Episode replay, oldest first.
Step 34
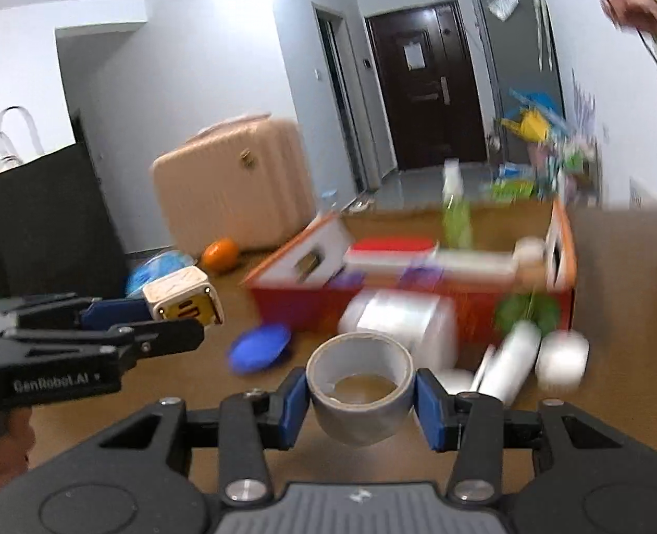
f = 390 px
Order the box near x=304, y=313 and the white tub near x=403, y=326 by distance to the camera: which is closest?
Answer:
The white tub.
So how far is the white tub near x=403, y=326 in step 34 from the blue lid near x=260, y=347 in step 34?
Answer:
174 millimeters.
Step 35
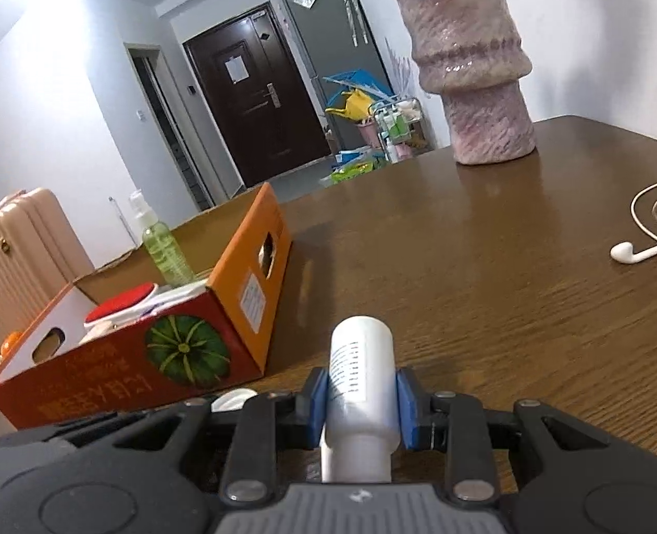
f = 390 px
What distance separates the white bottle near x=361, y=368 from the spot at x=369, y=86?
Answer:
2433 millimeters.
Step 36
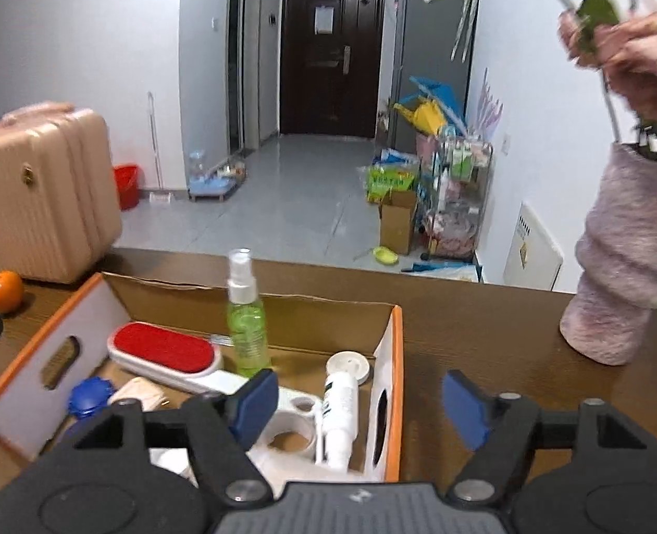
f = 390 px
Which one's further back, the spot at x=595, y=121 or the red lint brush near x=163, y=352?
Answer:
The spot at x=595, y=121.
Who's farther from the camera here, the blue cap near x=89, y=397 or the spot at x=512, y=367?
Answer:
The spot at x=512, y=367.
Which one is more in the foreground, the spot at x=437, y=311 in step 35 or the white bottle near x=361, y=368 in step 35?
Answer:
The white bottle near x=361, y=368 in step 35.
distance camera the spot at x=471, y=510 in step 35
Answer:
49 millimeters.
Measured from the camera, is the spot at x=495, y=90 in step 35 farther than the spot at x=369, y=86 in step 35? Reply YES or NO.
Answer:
NO.
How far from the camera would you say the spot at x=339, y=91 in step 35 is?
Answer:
2576 millimeters.
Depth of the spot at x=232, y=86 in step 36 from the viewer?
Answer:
3300 millimeters.
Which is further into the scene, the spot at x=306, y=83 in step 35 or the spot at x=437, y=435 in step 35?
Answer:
The spot at x=306, y=83 in step 35.
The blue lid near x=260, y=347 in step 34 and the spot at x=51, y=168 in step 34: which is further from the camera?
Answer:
The spot at x=51, y=168 in step 34.
